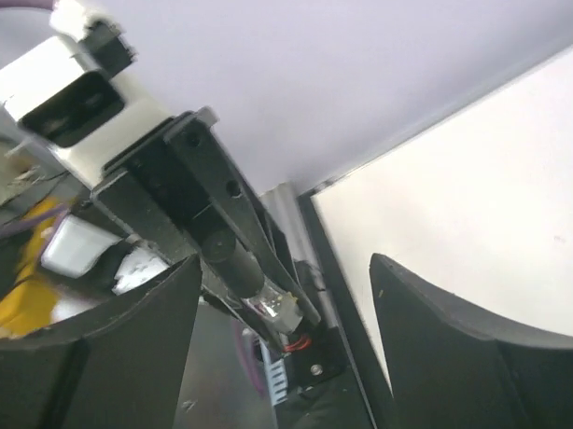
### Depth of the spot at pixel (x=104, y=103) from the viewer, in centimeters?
About 18.1cm

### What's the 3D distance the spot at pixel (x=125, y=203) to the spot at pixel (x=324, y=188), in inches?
About 22.1in

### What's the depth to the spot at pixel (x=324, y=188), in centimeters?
About 71.9cm

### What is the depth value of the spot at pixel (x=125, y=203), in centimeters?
About 18.3cm

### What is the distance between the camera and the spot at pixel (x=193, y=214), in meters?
About 0.216m

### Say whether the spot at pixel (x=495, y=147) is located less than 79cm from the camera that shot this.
Yes

